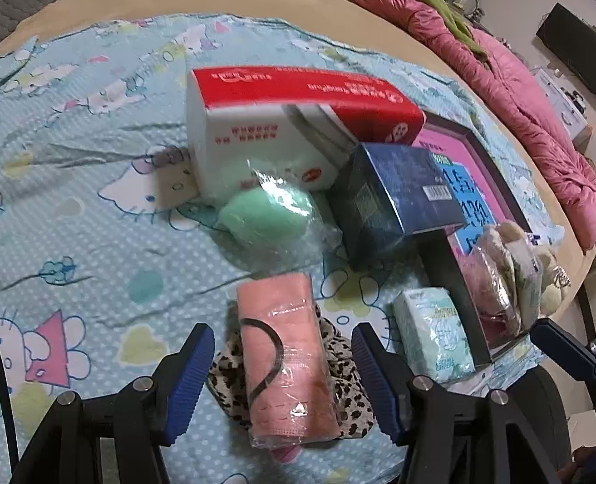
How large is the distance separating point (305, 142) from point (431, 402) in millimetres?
159

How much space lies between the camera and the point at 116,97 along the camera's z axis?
217mm

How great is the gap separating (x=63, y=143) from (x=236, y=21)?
380 mm

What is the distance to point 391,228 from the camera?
0.548 ft

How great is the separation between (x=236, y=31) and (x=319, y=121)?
0.351 m

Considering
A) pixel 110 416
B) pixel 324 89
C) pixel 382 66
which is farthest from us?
pixel 382 66

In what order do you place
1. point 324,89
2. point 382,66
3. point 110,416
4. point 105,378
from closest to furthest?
1. point 110,416
2. point 105,378
3. point 324,89
4. point 382,66

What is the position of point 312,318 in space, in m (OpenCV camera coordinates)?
(0.008, 0.041, 0.145)

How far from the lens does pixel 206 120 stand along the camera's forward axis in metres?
0.135

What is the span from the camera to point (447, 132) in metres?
0.363

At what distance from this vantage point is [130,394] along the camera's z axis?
6.2 cm

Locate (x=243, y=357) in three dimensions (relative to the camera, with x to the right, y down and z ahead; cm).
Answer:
(-2.7, 5.8, 13.1)

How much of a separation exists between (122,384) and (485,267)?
0.899 ft

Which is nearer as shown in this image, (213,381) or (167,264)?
(213,381)

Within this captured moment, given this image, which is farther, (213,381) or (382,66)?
(382,66)

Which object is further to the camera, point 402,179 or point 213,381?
point 402,179

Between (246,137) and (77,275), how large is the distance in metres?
0.135

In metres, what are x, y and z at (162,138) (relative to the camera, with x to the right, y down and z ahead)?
(-0.117, -0.092, 0.211)

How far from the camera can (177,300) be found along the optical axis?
15.5 centimetres

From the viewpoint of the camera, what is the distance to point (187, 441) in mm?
113

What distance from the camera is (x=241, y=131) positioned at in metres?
0.148

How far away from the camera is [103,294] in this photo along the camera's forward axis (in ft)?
0.445

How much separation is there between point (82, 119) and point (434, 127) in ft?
1.439
